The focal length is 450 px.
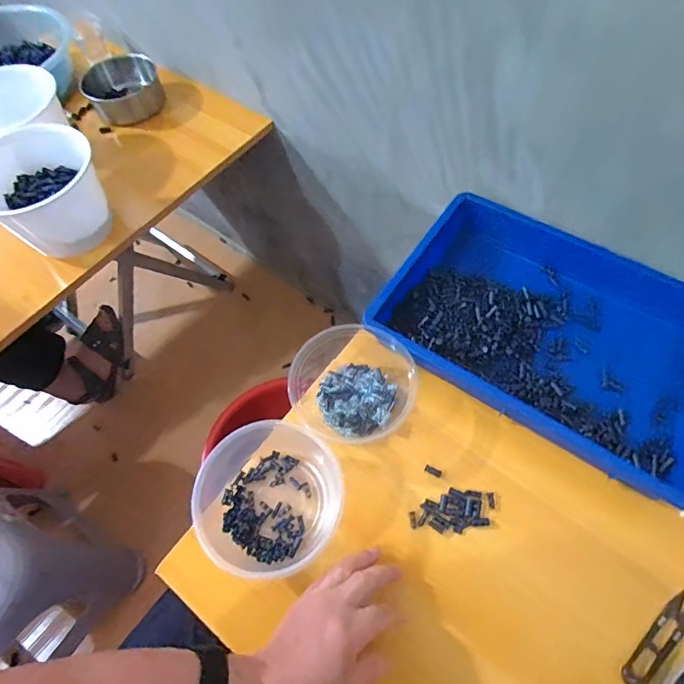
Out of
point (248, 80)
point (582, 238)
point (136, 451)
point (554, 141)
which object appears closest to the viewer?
point (554, 141)

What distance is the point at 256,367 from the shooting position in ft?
3.870

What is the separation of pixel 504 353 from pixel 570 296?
12.7 centimetres

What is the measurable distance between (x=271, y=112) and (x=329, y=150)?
12.0 cm

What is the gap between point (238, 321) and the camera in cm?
122.8

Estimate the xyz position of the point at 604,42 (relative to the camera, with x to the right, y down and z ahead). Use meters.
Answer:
(0.245, -0.280, 0.423)

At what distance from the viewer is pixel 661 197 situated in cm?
49.9

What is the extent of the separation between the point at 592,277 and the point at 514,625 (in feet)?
1.370

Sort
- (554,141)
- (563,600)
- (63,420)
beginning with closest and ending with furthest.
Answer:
(563,600)
(554,141)
(63,420)

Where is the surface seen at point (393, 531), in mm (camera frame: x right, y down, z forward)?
(53, 195, 468)

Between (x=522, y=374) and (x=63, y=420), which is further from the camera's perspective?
(x=63, y=420)

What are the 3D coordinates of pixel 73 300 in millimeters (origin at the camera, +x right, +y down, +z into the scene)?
(-717, -110, 1209)

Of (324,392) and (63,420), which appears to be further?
(63,420)

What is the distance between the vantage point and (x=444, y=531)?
1.520 ft

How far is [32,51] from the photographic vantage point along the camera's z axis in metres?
0.967

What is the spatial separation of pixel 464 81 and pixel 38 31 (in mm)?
941

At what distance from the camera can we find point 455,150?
0.596 m

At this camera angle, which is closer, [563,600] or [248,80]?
[563,600]

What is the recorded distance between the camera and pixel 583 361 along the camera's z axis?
1.746 feet

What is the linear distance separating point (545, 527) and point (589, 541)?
46 millimetres

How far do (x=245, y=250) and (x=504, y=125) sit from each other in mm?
1009

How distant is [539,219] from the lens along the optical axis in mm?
587

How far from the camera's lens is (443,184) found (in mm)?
652
